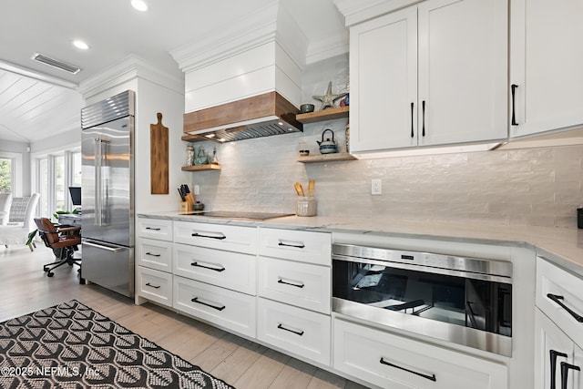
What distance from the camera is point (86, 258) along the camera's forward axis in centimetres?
297

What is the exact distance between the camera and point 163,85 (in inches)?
109

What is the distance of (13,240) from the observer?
4.57 metres

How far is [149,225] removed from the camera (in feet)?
7.93

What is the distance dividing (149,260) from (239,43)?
2111mm

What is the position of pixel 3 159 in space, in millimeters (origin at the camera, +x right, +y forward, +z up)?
(-6747, 5914, 810)

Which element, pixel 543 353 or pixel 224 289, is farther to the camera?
pixel 224 289

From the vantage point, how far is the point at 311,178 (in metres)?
2.30

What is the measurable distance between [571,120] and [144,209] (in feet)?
10.4

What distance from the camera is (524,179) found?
1.57 metres

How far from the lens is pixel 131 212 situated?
100 inches

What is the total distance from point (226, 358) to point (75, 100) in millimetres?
4499

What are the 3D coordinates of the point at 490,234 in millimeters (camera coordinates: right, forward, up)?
(963, 1223, -194)

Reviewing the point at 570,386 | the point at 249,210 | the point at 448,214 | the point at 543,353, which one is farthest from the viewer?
the point at 249,210

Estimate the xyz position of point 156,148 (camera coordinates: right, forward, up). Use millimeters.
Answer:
(-1444, 2697, 486)

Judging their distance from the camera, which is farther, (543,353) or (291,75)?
(291,75)

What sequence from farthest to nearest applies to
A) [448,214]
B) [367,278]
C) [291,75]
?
[291,75] → [448,214] → [367,278]

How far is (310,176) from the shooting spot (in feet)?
7.57

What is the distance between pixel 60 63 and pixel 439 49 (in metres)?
3.47

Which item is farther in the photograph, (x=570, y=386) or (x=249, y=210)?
(x=249, y=210)

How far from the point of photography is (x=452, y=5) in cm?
144

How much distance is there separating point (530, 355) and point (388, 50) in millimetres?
1738

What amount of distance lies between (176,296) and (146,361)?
1.87ft
